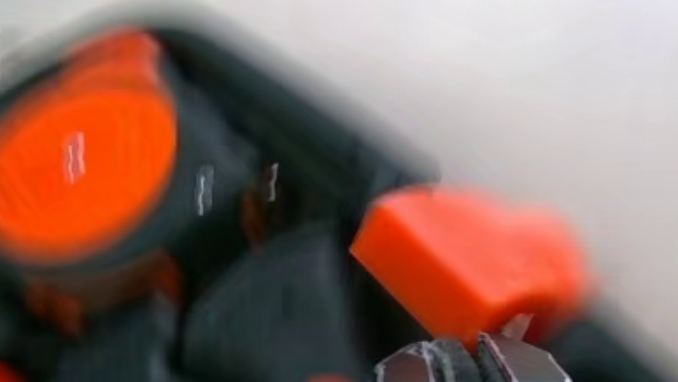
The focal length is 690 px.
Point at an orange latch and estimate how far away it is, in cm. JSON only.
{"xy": [473, 258], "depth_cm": 10.0}
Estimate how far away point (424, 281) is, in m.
0.102
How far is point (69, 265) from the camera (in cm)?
13.9
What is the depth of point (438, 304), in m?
0.101
